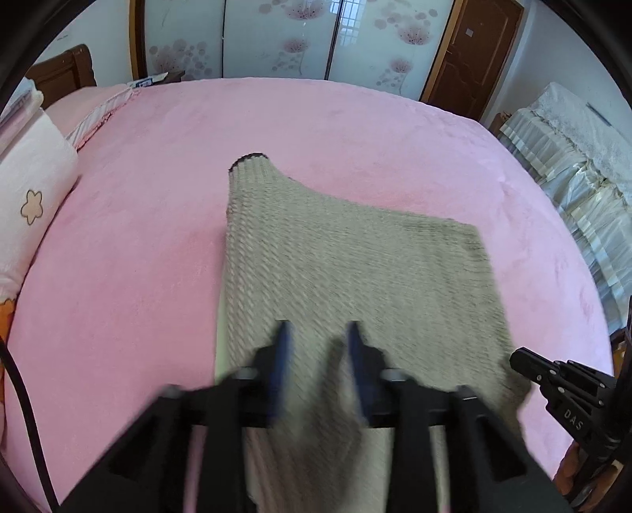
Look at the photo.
how far away is the spot at (x=442, y=127) from the camera in this shot
In inches, please. Number only.
26.9
Depth to the spot at (x=354, y=277), please. In inches, please. Number only.
6.5
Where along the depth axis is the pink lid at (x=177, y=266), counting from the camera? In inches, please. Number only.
Not in the image
If I drew a straight line from the pink bed at (x=138, y=257) to the spot at (x=418, y=200), how long would it be? In inches, please. Number only.
17.7
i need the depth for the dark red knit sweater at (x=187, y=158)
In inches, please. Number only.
Can't see any dark red knit sweater
